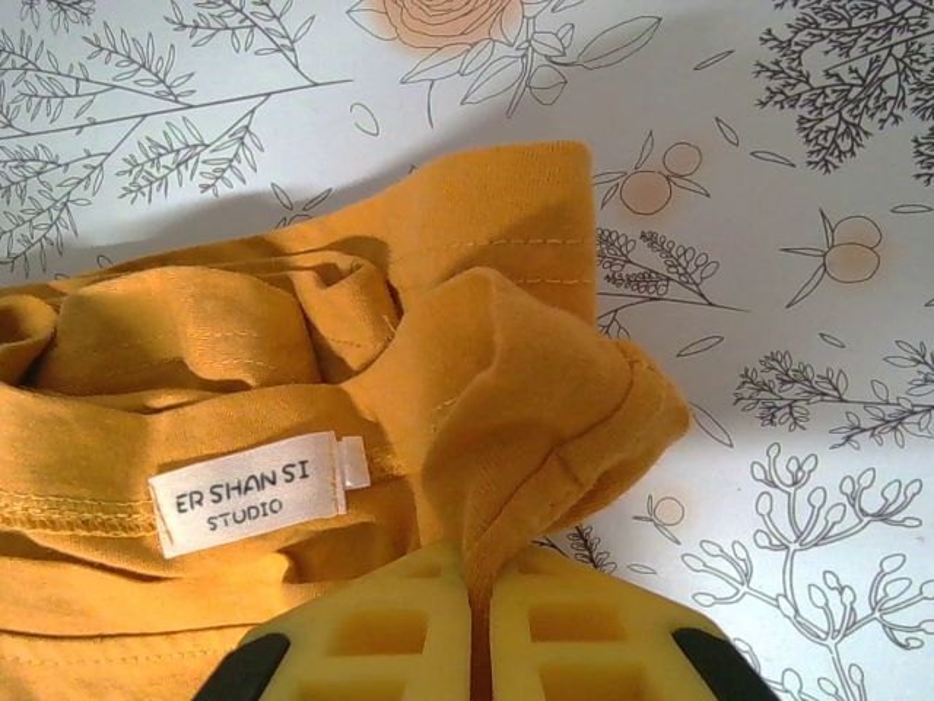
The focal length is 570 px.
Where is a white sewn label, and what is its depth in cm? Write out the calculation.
Pixel: (250, 495)
Edges: (155, 517), (366, 463)
Size in pixels = √((366 − 155)² + (517 − 463)²) = 218 px
Actual size ≈ 4.2 cm
Distance = focal length × actual size / size in pixels = 570 × 4.2 / 218 = 11.0 cm
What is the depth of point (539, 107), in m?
0.139
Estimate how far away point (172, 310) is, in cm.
12.2
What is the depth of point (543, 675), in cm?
5.7
